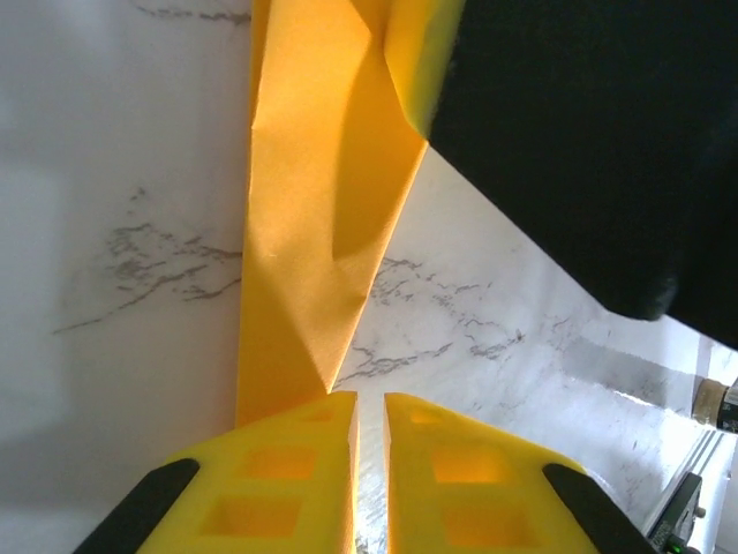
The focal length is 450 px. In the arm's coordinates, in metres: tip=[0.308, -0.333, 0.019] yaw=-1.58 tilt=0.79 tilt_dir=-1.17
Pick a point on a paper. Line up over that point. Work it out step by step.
Paper: at (337, 152)
Where the gripper would land: (347, 401)
Error right in the image ≈ -0.004 m
Error up in the image ≈ 0.053 m
Image right, in the arm's axes = (cos(yaw), sin(yaw)) = (cos(-1.58), sin(-1.58)) = (-0.009, -1.000)
Image up, in the arm's axes = (-sin(yaw), cos(yaw)) = (1.000, -0.009)
Move = error right × image right + error up × image up = -0.004 × (-0.009, -1.000) + 0.053 × (1.000, -0.009) = (0.053, 0.004) m
Target = tip + move = (0.308, -0.333) + (0.053, 0.004) = (0.361, -0.329) m
Distance to move = √(0.053² + 0.004²) = 0.053 m
Lined up already (within 0.02 m)? 0.053 ≥ 0.02, so no
